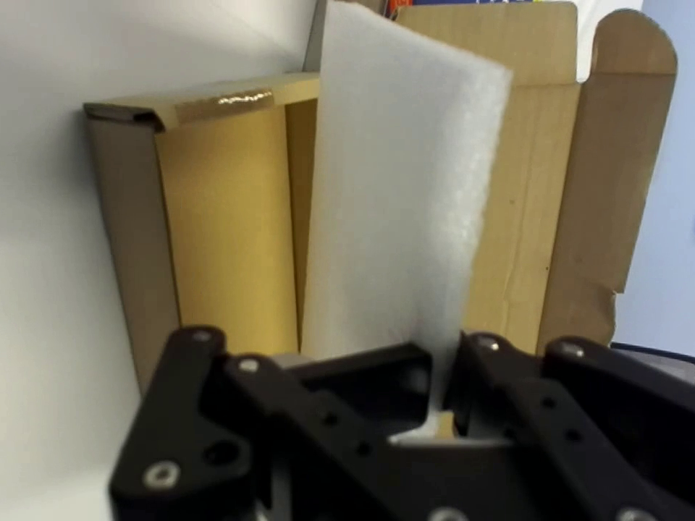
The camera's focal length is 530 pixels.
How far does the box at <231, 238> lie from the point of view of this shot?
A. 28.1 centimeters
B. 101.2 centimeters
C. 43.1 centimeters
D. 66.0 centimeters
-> A
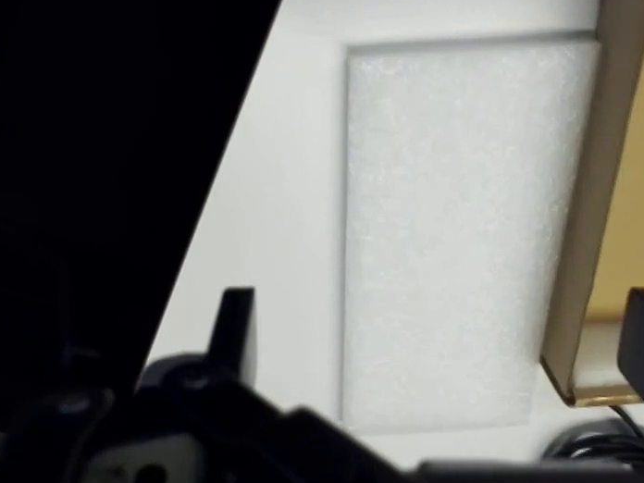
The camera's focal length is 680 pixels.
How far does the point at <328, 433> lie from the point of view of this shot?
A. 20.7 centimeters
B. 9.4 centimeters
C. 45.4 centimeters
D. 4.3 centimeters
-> B
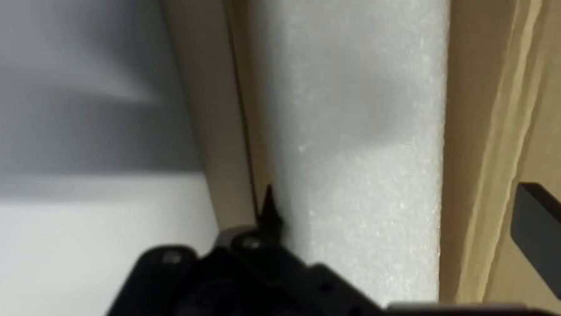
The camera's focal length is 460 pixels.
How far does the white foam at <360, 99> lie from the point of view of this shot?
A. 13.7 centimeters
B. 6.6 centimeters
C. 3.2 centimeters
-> A
